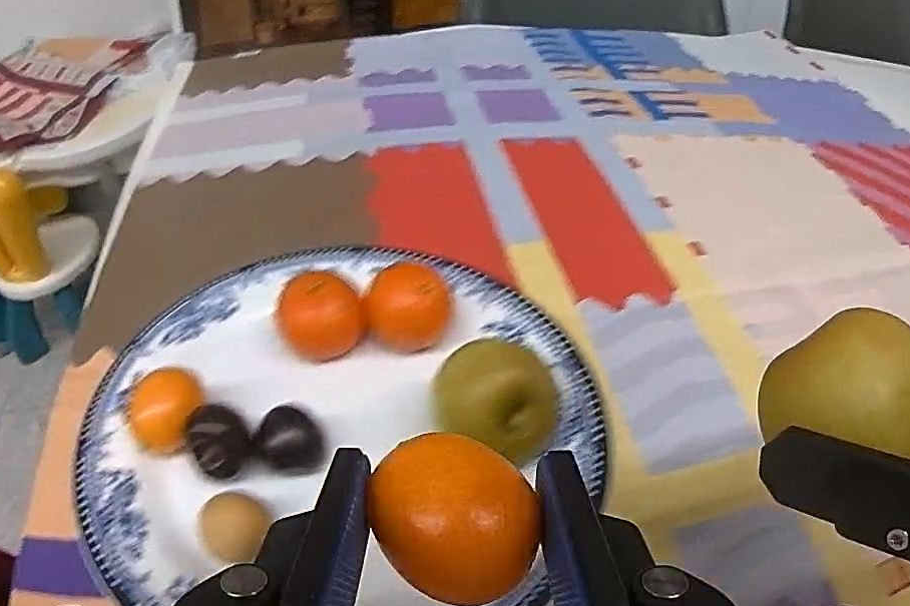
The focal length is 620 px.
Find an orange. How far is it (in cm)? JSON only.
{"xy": [451, 514], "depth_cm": 10.5}
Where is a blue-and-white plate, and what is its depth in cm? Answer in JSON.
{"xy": [139, 505], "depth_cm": 21.0}
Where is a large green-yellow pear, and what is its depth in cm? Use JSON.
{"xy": [863, 379], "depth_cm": 11.2}
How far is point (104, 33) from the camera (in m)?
1.300
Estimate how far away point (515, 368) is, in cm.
21.7
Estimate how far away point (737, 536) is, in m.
0.217
